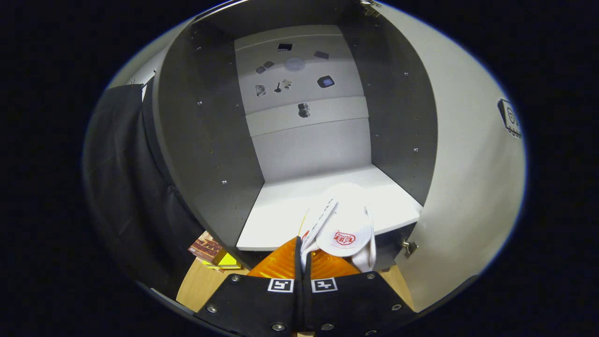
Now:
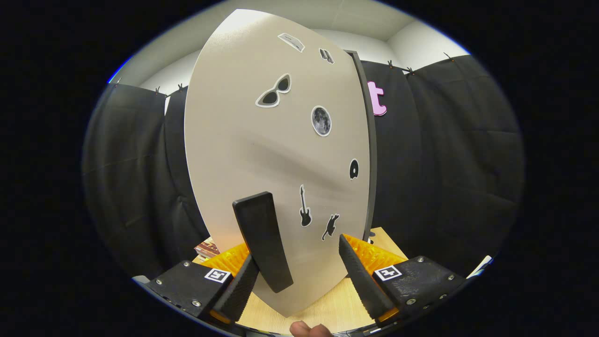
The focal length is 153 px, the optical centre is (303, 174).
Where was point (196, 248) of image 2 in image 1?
[190, 249]
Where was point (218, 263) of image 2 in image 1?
on the gripper
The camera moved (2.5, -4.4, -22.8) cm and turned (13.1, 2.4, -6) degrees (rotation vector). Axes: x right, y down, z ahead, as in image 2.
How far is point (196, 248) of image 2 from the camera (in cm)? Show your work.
Match in image 1: (190, 249)
Lens distortion: too large to triangulate
Depth ~ 55.7 cm
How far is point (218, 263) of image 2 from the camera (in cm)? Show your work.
Match in image 1: it moves with the camera, so can't triangulate
Depth ~ 8.1 cm
